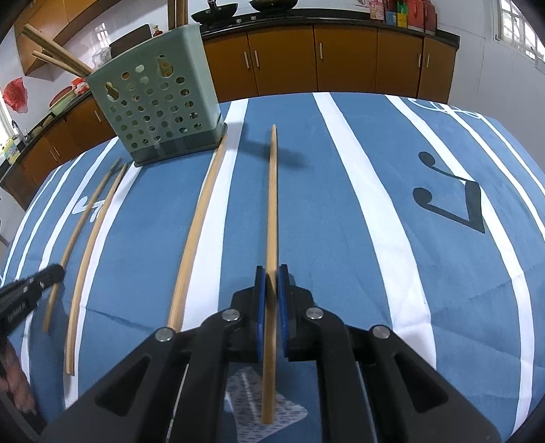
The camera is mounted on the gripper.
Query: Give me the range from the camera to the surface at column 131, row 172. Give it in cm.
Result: It's 24.0 cm away.
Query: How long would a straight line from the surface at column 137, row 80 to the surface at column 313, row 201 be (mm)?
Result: Roughly 211 mm.
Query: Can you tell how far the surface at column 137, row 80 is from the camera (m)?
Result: Approximately 0.150 m.
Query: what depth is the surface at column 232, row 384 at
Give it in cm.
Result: Roughly 9.5 cm from the viewpoint.
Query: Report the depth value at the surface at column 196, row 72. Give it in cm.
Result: That's 16.1 cm.
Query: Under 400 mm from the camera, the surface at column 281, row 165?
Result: Yes
